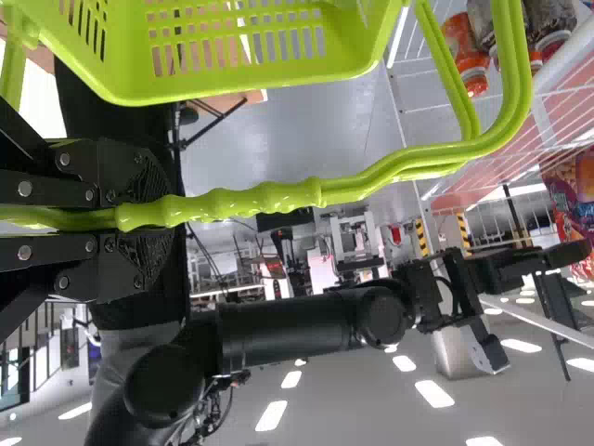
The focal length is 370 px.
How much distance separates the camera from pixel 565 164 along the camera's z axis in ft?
1.793

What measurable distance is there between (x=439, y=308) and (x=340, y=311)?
0.151m

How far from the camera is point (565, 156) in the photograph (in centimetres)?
55.4

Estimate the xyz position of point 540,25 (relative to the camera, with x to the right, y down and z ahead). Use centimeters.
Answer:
(34.4, -27.3, 50.8)

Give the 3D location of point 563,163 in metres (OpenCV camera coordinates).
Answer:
(0.408, -0.085, 0.551)

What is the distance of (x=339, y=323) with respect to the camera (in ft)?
1.443

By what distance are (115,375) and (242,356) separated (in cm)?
101.8

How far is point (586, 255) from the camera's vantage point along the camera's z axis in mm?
472

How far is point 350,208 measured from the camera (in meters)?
4.584

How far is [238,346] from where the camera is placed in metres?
0.400

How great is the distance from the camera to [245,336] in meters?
0.406

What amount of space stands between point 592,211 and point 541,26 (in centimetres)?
27.2

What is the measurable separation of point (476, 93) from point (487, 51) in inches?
2.47

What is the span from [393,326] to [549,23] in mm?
469

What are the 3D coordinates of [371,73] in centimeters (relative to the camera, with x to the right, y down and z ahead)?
(38.1, -73.6, 183.8)

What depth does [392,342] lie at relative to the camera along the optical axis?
44.1 cm

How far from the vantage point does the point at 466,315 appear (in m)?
0.498

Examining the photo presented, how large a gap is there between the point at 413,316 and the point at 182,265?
95.3 centimetres
